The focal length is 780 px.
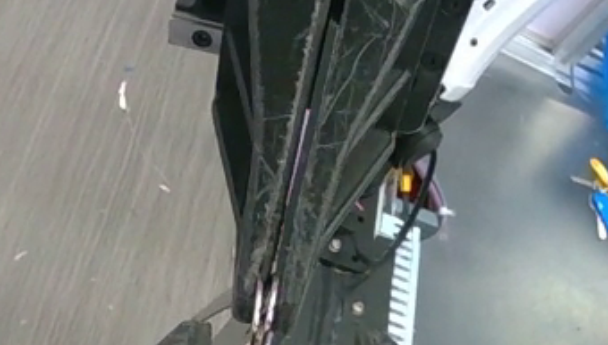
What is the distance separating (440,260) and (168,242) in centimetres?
24.6

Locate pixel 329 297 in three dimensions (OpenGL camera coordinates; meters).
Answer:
(0.021, -0.100, -0.610)

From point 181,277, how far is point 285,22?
42.5 cm

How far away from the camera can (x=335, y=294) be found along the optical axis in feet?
2.014

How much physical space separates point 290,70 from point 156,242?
428 mm

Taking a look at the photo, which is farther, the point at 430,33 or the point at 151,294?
the point at 151,294

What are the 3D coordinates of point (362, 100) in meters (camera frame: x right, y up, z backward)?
(0.012, 0.015, -0.168)

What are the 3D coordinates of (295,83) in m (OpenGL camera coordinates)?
(-0.002, 0.019, -0.167)

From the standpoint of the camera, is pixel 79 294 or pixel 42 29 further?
pixel 42 29

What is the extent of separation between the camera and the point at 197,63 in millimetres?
688

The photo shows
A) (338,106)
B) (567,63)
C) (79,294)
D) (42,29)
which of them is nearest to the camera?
(338,106)

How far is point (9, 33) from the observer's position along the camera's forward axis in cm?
62.2

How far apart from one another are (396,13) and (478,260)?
0.563 meters

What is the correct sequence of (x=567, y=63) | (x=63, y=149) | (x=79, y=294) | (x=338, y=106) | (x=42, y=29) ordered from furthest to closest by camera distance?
(x=567, y=63) → (x=42, y=29) → (x=63, y=149) → (x=79, y=294) → (x=338, y=106)

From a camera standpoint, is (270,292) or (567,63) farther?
(567,63)

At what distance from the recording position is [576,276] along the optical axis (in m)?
0.742

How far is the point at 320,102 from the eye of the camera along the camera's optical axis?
0.167 metres

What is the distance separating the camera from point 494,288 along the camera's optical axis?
0.689 meters

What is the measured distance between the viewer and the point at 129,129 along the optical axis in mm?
620

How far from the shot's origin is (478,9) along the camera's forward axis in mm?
535

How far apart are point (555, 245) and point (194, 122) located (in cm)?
36.9

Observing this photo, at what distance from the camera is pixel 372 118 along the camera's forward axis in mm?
182

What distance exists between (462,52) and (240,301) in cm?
41.3
